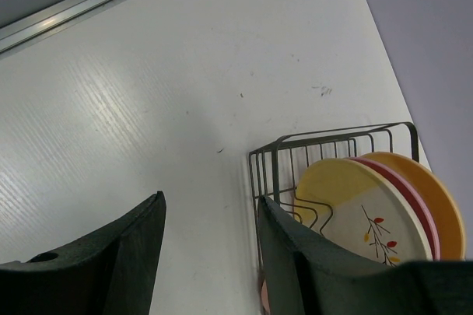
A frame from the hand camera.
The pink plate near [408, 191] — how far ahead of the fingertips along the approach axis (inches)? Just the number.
4.2
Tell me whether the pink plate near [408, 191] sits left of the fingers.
no
